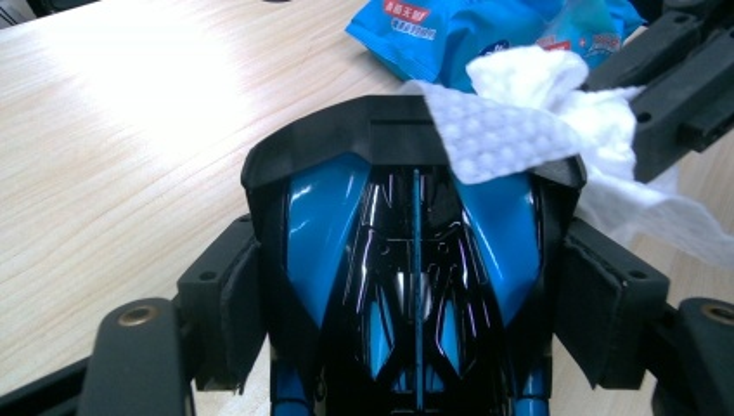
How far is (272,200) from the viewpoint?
0.076 meters

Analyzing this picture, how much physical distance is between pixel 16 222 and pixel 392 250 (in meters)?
0.239

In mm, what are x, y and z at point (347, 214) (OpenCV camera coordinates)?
(-4, 1, 75)

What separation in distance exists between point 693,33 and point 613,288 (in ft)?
0.251

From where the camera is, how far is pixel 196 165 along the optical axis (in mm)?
240

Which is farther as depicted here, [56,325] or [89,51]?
[89,51]

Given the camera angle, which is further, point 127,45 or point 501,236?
point 127,45

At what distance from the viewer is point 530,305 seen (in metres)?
0.075

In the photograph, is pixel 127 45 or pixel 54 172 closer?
pixel 54 172

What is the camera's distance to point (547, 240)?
0.076m

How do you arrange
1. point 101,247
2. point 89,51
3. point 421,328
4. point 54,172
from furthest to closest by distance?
point 89,51
point 54,172
point 101,247
point 421,328

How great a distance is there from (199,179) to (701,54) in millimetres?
235

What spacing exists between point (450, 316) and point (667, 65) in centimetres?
8.5

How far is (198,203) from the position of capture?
22.3cm

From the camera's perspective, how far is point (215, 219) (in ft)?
0.715

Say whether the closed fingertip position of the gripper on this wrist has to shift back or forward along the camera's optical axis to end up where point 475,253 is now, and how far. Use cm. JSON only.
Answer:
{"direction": "back", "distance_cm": 3.9}

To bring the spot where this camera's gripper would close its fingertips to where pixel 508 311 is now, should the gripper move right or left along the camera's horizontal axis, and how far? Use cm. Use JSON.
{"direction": "right", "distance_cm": 1.8}

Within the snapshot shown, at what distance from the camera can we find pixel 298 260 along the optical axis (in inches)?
3.00

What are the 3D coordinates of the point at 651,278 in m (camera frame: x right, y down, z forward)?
(0.046, 0.011, 0.061)

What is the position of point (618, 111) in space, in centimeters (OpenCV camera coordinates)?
(5.7, -2.2, 8.5)

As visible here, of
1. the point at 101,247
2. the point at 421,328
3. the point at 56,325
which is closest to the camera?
the point at 421,328

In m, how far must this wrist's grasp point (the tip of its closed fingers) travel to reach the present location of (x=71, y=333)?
0.169

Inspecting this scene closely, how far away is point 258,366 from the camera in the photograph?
17.4 centimetres

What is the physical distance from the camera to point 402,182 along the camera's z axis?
0.244ft

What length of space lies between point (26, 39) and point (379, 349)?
0.399m

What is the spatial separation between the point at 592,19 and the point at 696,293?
0.712 ft

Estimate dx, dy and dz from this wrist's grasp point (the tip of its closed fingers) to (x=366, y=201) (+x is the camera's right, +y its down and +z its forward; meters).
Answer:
(-0.010, -0.009, -0.038)
